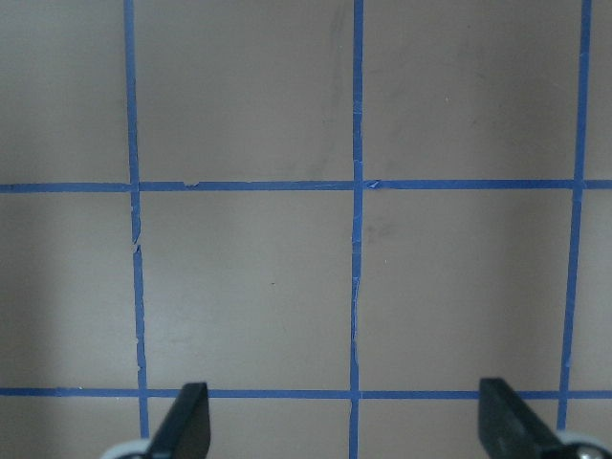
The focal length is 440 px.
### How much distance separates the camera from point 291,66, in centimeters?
46.7 centimeters

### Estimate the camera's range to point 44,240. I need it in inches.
19.4 inches

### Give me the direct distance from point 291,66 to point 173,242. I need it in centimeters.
22.8 centimeters

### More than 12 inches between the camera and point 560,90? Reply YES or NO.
YES

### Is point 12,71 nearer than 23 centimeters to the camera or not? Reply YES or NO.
NO

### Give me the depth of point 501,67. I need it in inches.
18.2 inches

